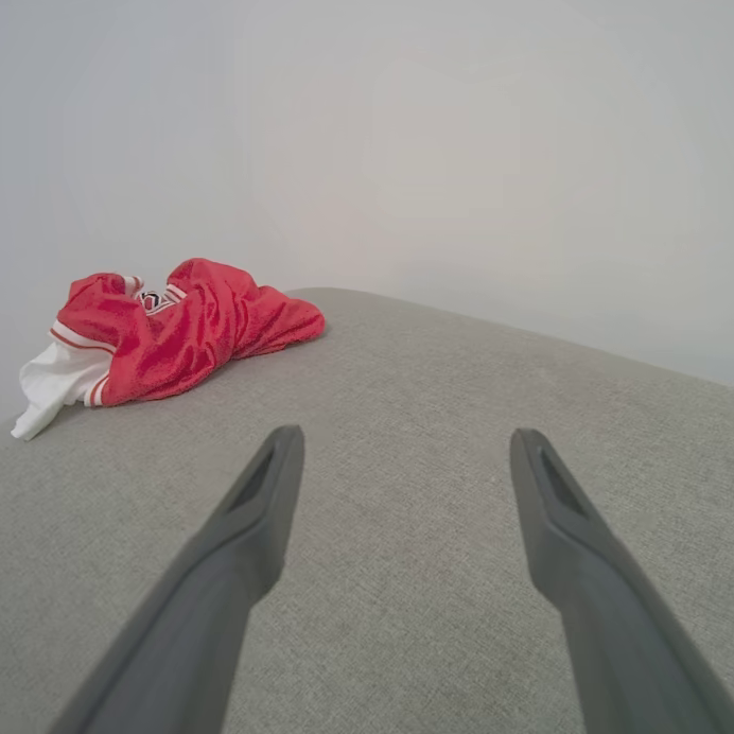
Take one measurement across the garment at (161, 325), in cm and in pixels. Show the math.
Physical size ≈ 22.2 cm
Endpoints: (22, 368), (278, 291)
Apparent size = √((278 − 22)² + (368 − 291)²) = 267 px
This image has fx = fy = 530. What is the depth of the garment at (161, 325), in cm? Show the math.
Depth = focal length × physical size / apparent size = 530 × 22.2 / 267 = 44.1 cm
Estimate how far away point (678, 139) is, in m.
0.45
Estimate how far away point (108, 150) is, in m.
0.80
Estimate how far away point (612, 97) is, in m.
0.47
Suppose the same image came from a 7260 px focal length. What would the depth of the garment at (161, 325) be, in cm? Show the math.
Depth = focal length × physical size / apparent size = 7260 × 22.2 / 267 = 603.6 cm
